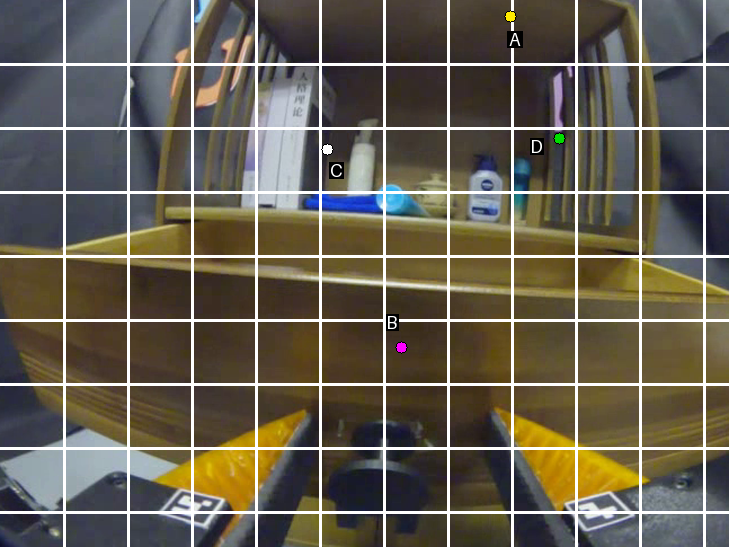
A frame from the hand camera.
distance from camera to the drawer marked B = 13.3 cm
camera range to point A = 36.0 cm
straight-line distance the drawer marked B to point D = 61.9 cm
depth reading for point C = 64.4 cm
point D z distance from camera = 54.7 cm
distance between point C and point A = 42.5 cm
